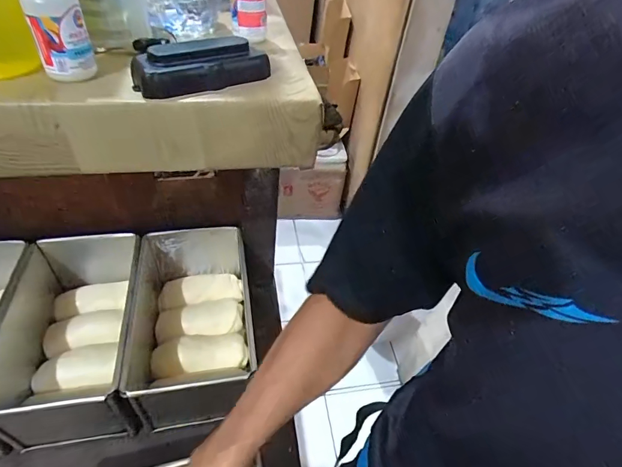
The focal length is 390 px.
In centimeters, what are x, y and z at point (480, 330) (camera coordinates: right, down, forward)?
(15.6, 8.9, 35.9)

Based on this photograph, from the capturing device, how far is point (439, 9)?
115.3 centimetres

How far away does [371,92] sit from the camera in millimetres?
1619

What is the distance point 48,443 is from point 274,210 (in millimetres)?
421

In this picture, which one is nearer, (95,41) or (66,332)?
(95,41)

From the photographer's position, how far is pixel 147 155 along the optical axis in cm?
31.6

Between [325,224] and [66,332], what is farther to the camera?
[325,224]

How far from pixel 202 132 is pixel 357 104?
1436 millimetres

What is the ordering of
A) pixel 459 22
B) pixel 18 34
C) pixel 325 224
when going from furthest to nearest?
1. pixel 325 224
2. pixel 459 22
3. pixel 18 34

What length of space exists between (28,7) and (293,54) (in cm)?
21.5

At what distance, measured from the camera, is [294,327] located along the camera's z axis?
40.8cm

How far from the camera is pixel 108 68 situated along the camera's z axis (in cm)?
35.2

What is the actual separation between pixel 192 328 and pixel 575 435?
1.647 feet

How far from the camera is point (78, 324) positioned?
594mm

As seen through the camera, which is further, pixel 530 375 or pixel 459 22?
pixel 459 22

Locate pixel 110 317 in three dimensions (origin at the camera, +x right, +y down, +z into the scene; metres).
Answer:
(-0.315, 0.132, 0.617)

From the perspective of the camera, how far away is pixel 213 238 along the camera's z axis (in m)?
0.649

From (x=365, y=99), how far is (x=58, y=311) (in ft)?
4.504

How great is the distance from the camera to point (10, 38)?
30.9cm

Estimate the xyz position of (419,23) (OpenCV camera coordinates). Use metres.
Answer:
(0.334, -0.646, 1.158)

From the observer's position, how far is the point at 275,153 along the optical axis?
335mm

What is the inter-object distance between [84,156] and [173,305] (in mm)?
386

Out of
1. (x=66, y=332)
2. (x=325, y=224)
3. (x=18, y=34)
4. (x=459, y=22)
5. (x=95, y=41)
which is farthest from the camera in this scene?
(x=325, y=224)
